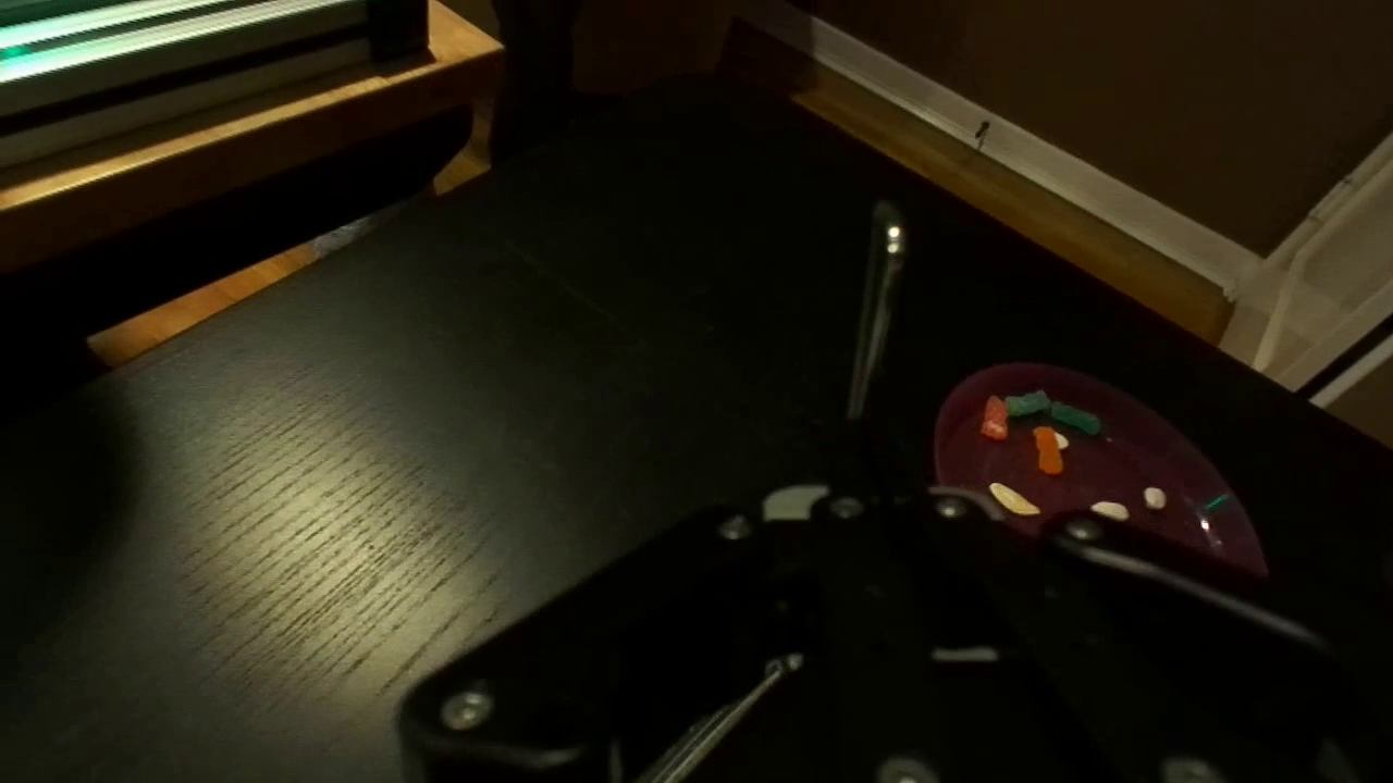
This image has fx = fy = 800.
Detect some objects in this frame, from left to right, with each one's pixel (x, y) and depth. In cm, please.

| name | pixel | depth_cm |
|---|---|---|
| orange gummy candy | [994, 426] | 45.0 |
| green gummy candy | [1033, 402] | 46.9 |
| orange gummy candy | [1050, 461] | 44.5 |
| green gummy candy | [1086, 422] | 47.4 |
| purple plate | [1139, 461] | 46.8 |

